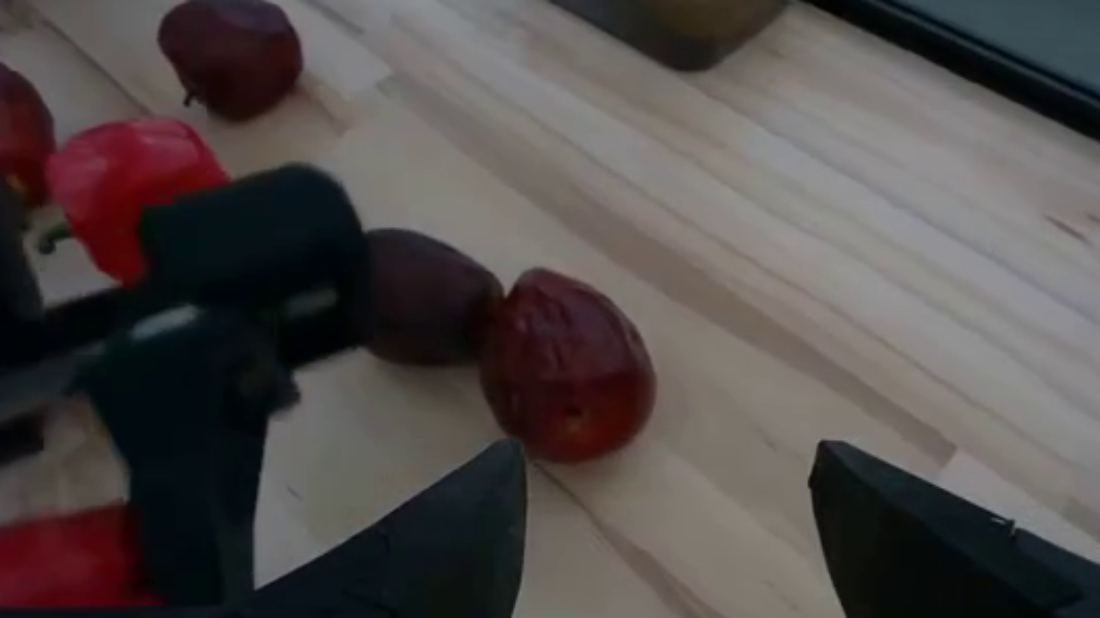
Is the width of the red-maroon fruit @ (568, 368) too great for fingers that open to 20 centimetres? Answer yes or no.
No.
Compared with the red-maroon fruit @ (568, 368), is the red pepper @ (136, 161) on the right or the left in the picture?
left
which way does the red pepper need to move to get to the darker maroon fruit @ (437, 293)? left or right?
right
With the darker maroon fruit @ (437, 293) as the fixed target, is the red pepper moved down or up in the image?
down
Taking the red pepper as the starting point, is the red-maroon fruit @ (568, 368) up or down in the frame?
down
